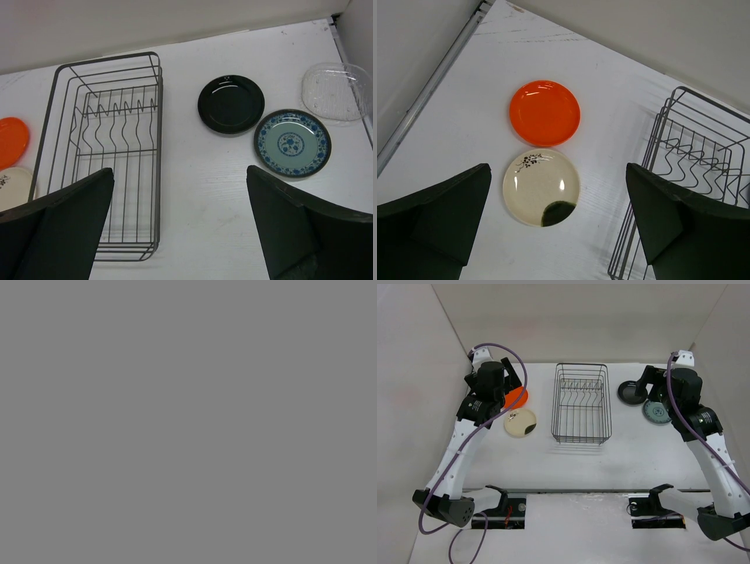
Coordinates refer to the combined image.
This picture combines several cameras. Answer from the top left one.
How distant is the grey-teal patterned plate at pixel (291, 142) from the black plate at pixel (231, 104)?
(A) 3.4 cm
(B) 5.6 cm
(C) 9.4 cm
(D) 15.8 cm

D

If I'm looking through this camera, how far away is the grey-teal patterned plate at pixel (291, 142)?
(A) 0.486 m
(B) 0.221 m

A

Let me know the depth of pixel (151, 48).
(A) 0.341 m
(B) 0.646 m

B

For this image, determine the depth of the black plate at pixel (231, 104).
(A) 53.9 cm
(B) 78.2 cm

A

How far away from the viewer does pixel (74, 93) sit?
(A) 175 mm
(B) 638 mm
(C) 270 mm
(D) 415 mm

B

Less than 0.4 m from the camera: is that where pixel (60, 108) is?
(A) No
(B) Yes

A

